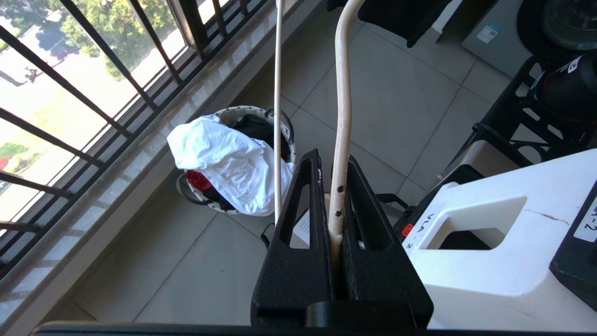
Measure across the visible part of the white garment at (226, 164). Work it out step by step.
Real size ≈ 19.2 cm
Edge pixels: (212, 185), (247, 136)
Size in pixels = sqrt((247 - 212)^2 + (185 - 136)^2) = 60 px
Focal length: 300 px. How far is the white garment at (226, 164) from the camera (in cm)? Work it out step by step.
Distance from the camera = focal length * real size / size in pixels = 300 * 19.2 / 60 = 96.0 cm
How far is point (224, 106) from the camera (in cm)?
129.8
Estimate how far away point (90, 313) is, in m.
1.140
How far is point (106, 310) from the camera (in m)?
1.149
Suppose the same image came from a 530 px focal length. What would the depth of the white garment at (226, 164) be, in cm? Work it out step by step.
Distance from the camera = focal length * real size / size in pixels = 530 * 19.2 / 60 = 169.6 cm
